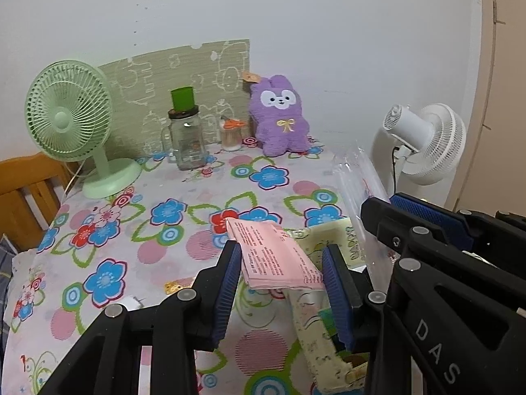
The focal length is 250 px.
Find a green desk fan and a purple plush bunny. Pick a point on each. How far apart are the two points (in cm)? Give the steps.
Green desk fan: pixel (79, 119), depth ≈ 34.6 cm
Purple plush bunny: pixel (276, 108), depth ≈ 58.8 cm
Difference in the image plane ≈ 37.1 cm
Depth difference = 58.8 - 34.6 = 24.2 cm
Total distance = √(difference in the image plane² + depth difference²) = √(37.1² + 24.2²) = 44.3 cm
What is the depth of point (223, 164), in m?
0.581
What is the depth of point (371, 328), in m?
0.063
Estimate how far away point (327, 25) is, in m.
0.613
